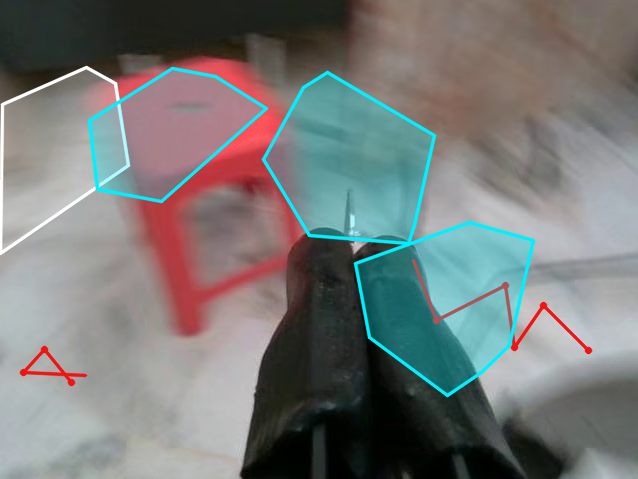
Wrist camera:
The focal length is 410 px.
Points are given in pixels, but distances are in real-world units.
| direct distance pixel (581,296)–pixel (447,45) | 0.688 m |
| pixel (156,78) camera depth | 0.795 m |
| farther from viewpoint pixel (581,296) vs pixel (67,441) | pixel (581,296) |
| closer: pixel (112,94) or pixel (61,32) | pixel (112,94) |
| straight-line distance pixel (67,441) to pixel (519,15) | 1.240 m |
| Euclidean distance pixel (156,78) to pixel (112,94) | 0.088 m |
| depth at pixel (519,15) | 0.804 m |
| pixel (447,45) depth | 0.770 m |
